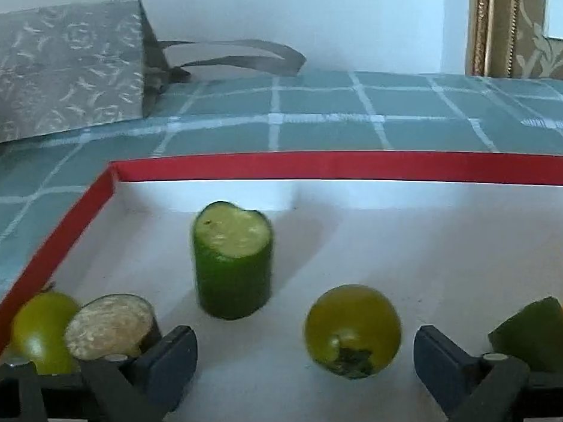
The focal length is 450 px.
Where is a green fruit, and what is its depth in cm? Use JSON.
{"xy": [352, 328], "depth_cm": 14.7}
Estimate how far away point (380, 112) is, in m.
0.407
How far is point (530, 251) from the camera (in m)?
0.221
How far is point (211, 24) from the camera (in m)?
0.638
